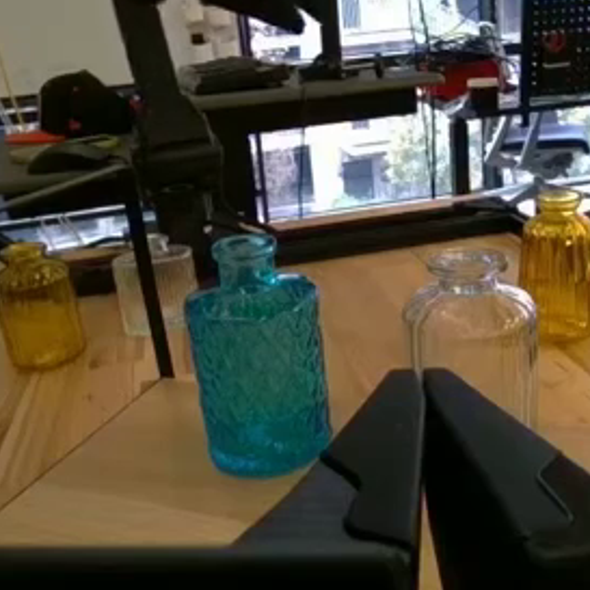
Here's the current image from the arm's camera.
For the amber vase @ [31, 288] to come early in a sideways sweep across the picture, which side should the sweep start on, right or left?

left

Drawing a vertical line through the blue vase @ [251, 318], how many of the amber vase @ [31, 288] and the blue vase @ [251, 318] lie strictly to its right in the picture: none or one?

none

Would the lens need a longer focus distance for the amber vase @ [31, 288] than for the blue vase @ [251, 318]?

yes

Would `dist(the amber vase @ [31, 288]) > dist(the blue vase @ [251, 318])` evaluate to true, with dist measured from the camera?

yes

